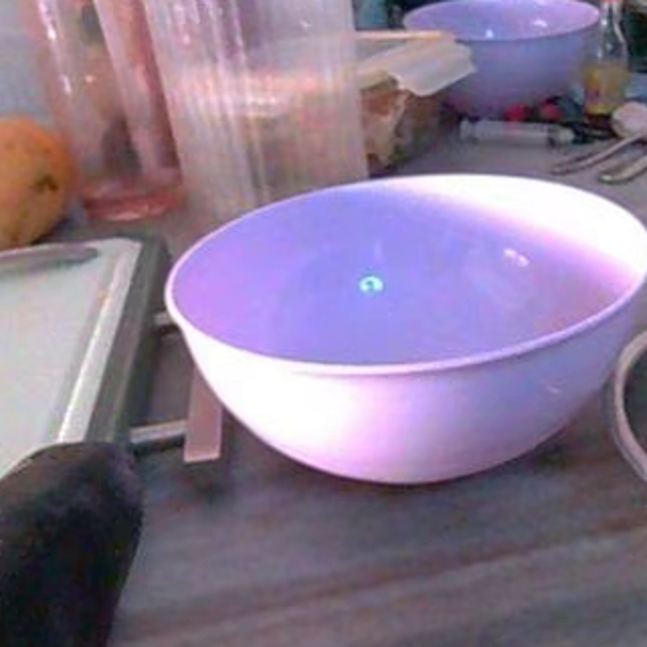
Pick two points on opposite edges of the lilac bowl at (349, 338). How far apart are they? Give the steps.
Actual span ≈ 11.1 cm
Edges: (192, 358), (636, 302)
Span in pixels = √((636 - 192)² + (358 - 302)²) = 448 px
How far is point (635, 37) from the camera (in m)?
0.61
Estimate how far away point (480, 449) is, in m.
0.21
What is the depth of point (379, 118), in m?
0.46
